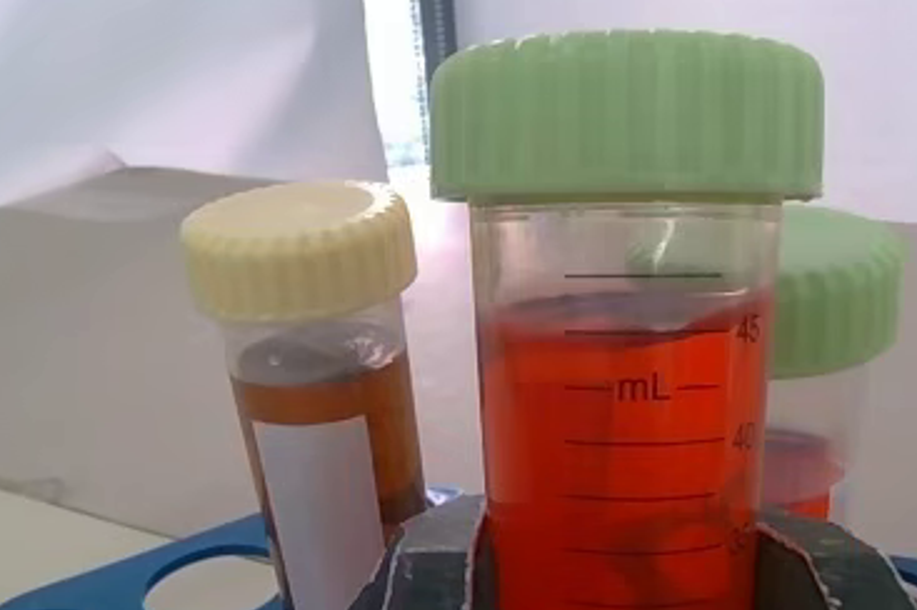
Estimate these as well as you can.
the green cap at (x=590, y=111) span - 0.03 m
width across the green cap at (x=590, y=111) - 0.01 m
